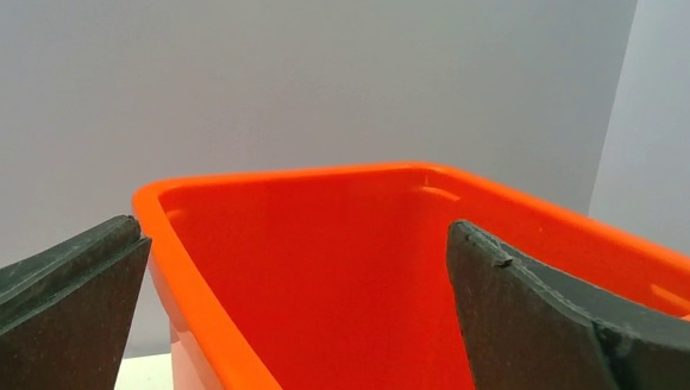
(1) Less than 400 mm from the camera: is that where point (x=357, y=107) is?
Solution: No
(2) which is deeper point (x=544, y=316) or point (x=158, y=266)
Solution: Point (x=158, y=266) is deeper.
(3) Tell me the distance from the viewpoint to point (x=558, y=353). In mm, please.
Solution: Close to 84 mm.
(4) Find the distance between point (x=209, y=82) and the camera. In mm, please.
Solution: Maybe 686 mm.
